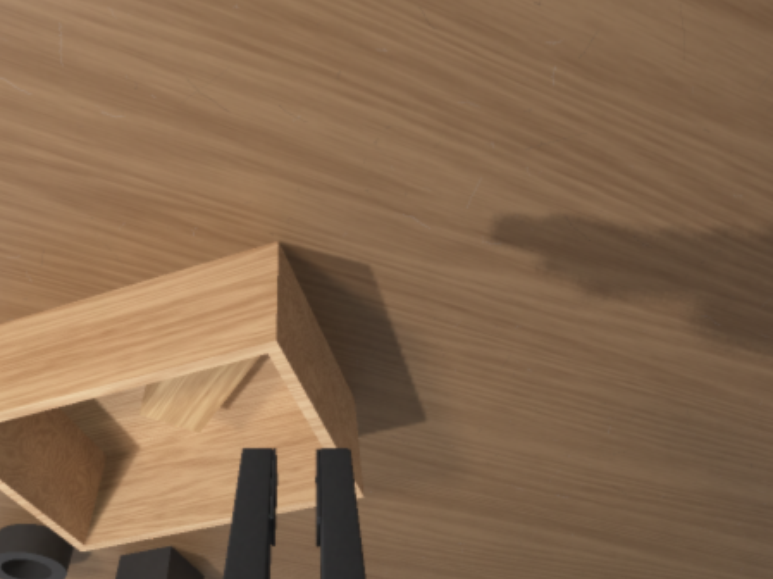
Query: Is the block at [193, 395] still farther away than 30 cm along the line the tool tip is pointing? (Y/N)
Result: N.
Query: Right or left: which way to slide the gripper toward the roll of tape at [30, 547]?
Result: Left.
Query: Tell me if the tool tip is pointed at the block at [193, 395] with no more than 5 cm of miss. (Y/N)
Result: N.
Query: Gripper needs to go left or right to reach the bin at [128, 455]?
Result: Left.
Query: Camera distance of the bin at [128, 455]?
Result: About 34.1 cm.
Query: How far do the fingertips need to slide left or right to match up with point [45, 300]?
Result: 11.1 cm left.
